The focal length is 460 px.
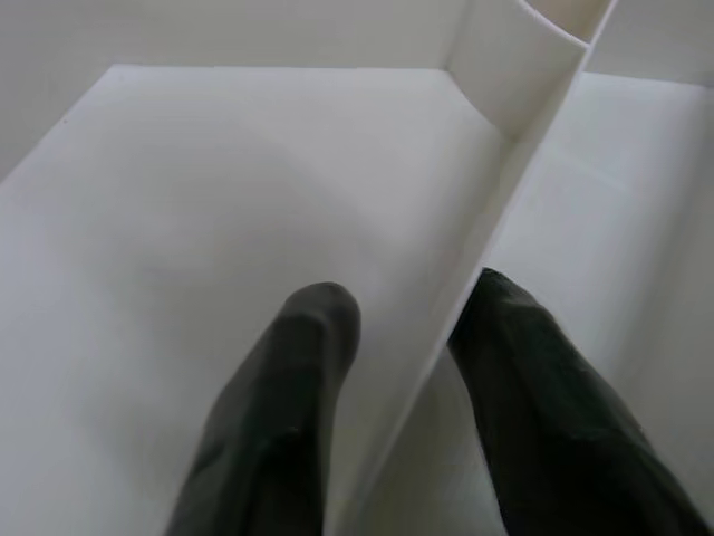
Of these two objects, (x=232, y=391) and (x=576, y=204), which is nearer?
(x=232, y=391)

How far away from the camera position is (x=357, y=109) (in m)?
0.153

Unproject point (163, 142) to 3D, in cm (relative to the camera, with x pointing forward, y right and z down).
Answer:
(14.5, -6.5, -3.9)

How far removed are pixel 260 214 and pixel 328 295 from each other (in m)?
0.059

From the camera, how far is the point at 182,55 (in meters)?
0.154

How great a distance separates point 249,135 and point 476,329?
0.104 meters

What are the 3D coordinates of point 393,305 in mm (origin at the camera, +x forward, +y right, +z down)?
(119, 8, 11)

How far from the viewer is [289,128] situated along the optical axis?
14.9 centimetres

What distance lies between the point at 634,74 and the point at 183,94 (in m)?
0.159

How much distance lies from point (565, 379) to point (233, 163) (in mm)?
116

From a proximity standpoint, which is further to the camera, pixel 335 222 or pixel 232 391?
pixel 335 222

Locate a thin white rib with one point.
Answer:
(490,223)

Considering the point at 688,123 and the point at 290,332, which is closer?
the point at 290,332

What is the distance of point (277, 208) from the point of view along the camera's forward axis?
13.5 centimetres

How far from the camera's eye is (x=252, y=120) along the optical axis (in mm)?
150

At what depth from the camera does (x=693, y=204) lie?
142 mm

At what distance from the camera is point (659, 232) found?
0.450 feet

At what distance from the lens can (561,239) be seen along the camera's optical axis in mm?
135
